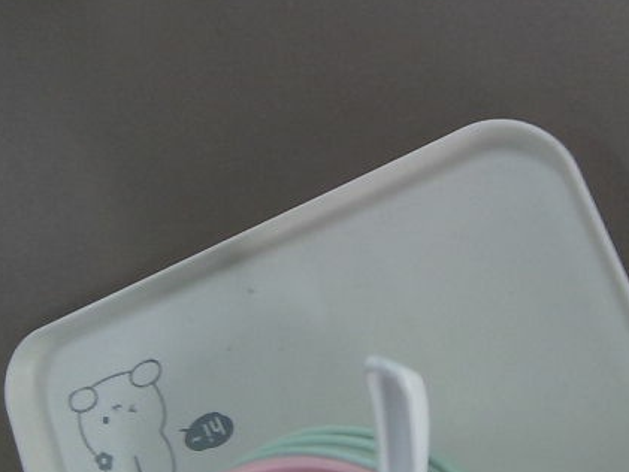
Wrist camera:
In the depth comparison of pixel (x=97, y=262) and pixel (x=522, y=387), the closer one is pixel (x=522, y=387).
